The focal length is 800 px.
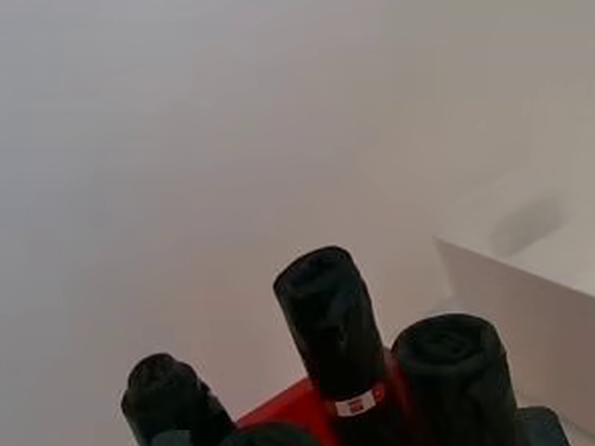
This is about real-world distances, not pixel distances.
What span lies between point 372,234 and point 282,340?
10.4cm

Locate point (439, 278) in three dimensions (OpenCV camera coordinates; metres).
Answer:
(0.115, 0.044, 0.641)

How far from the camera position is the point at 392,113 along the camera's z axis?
58.6 centimetres

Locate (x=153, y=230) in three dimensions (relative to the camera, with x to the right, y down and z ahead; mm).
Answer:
(-92, 4, 517)

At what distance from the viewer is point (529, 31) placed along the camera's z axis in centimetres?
62.9

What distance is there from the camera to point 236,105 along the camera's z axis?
0.53m

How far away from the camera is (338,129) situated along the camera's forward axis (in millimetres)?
566

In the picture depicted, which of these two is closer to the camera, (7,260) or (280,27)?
(7,260)

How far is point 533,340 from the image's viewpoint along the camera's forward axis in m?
0.46

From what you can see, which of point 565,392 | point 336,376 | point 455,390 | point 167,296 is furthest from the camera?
point 167,296

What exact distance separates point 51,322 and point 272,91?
20.6 cm

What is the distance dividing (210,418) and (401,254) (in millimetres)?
290

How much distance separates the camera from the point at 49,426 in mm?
513

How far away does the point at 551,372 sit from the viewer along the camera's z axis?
464 millimetres

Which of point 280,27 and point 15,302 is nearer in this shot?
point 15,302

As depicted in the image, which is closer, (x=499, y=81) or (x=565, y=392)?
(x=565, y=392)

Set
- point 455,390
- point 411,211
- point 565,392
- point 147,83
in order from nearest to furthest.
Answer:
point 455,390 < point 565,392 < point 147,83 < point 411,211

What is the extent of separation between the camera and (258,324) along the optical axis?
0.57 metres

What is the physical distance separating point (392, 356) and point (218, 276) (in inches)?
9.66

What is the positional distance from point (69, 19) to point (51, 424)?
254 mm

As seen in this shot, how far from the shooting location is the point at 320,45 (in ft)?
1.79

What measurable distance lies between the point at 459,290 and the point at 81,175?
249 mm

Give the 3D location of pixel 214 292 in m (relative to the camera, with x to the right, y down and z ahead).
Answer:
(-0.057, 0.047, 0.548)
